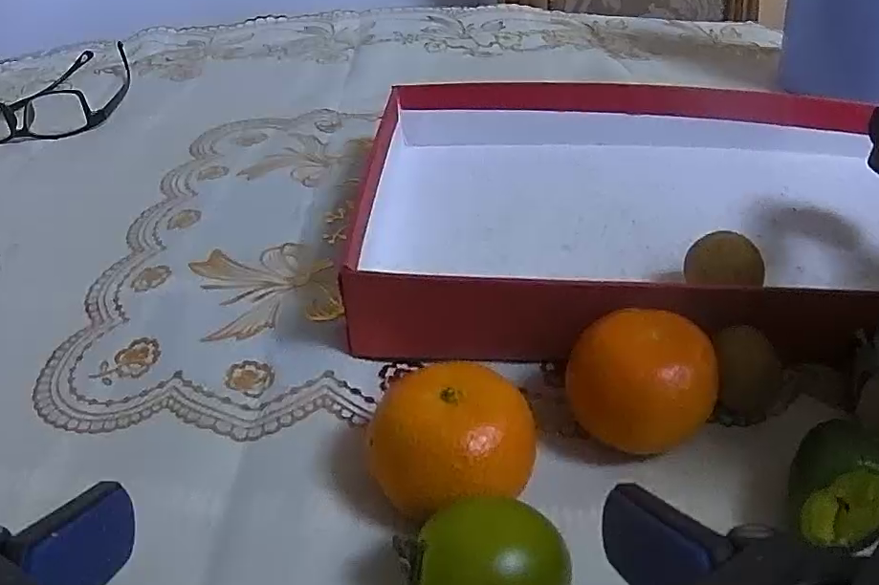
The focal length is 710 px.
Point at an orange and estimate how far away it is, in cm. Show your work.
Pixel: (450, 433)
Opposite edges: (368, 455), (532, 416)
Apparent span = √((532 - 368)² + (455 - 416)²) = 169 px
Physical span ≈ 4.2 cm
Depth = focal length · physical span / apparent span = 710 · 4.2 / 169 = 17.6 cm
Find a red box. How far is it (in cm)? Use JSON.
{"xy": [519, 212], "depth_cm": 30.7}
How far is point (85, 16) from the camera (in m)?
0.90
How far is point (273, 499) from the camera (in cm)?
18.9
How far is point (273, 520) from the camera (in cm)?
18.3
